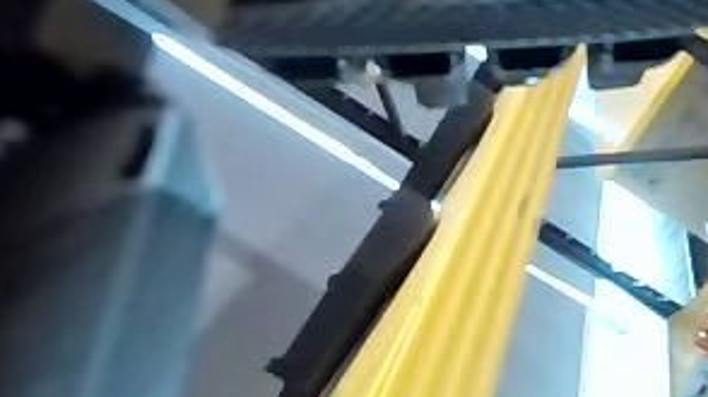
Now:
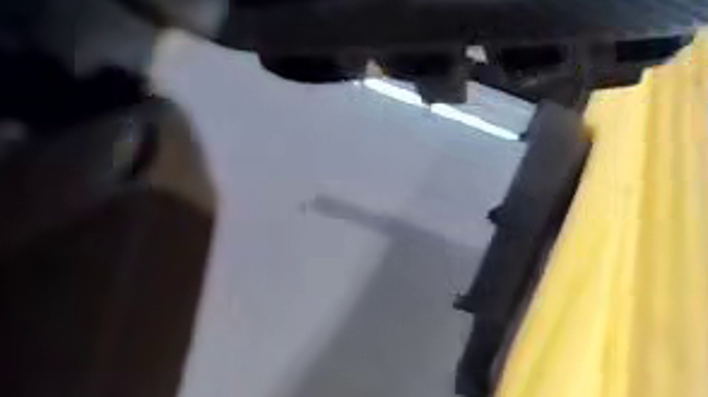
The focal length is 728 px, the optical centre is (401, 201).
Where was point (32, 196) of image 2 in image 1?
on the gripper
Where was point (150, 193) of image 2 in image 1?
on the gripper
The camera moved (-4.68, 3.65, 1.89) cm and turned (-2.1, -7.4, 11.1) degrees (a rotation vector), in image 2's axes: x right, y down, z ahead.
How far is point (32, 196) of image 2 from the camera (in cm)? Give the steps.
Same point in image 1: it moves with the camera, so can't triangulate
Estimated depth ≈ 4.4 cm
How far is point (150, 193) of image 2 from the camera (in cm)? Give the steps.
Same point in image 1: it moves with the camera, so can't triangulate
Estimated depth ≈ 5.3 cm
